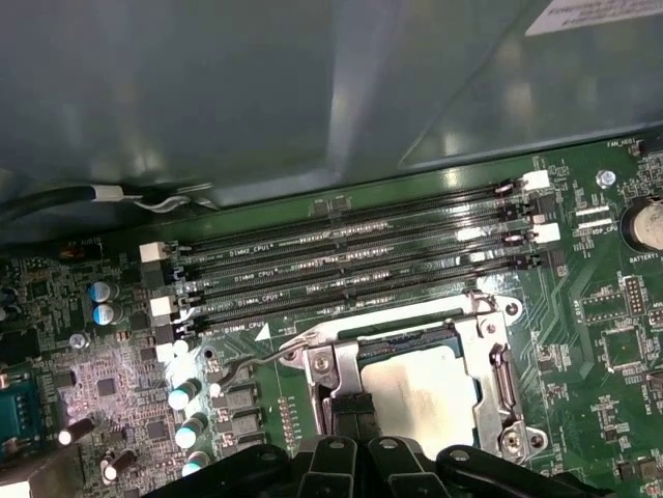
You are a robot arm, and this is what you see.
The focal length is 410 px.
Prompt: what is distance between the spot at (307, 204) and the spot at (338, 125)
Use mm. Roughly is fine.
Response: 66 millimetres

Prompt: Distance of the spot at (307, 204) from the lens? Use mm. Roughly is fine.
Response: 169 millimetres

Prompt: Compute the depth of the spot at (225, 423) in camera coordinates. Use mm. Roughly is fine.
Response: 165 millimetres

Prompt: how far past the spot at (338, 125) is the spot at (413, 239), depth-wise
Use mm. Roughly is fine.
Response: 64 millimetres

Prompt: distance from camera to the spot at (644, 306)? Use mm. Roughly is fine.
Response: 175 millimetres

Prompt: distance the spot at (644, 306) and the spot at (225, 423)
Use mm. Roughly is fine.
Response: 183 millimetres

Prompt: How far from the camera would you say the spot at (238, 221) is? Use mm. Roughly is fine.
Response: 168 millimetres

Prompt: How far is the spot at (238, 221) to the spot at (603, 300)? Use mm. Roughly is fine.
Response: 158 millimetres

